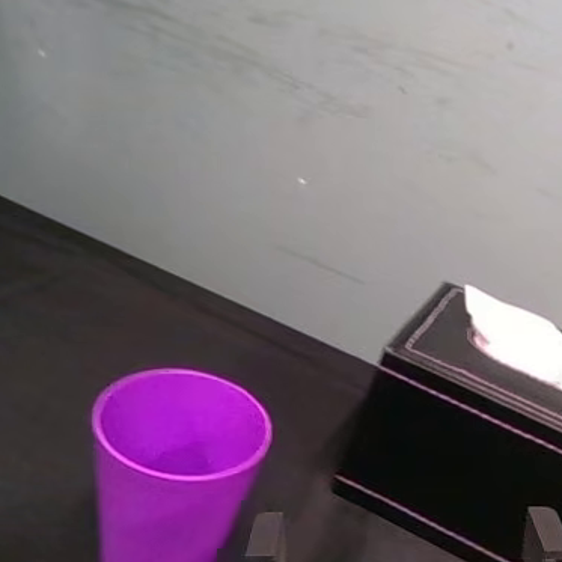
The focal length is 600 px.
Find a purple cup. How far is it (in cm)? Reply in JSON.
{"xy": [183, 437], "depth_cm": 25.6}
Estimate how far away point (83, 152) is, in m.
0.797
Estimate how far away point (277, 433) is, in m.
0.358
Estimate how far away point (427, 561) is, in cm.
30.6
